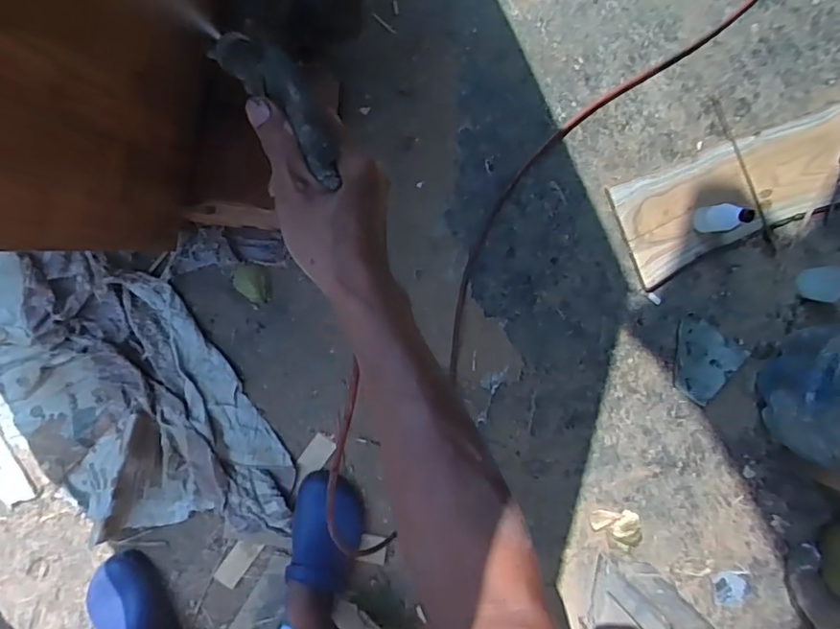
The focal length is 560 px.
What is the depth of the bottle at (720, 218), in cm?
91.2
